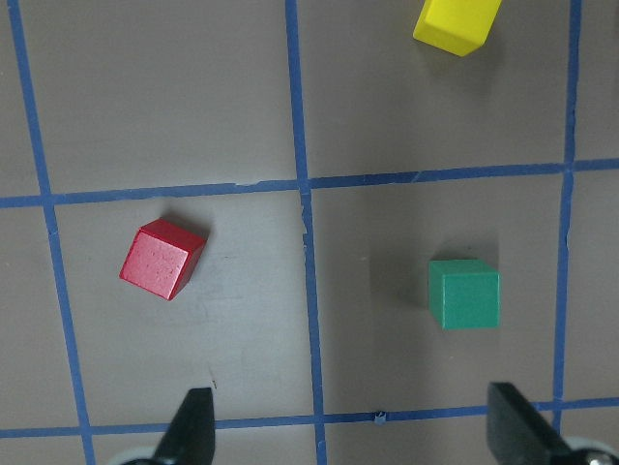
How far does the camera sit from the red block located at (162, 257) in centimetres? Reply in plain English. Roughly 37.4cm.
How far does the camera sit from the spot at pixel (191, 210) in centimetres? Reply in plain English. Roughly 41.8cm.
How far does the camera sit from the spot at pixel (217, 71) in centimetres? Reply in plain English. Roughly 39.4cm.
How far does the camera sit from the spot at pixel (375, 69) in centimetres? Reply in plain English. Roughly 39.3cm.
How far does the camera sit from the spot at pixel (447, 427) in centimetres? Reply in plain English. Roughly 45.5cm.
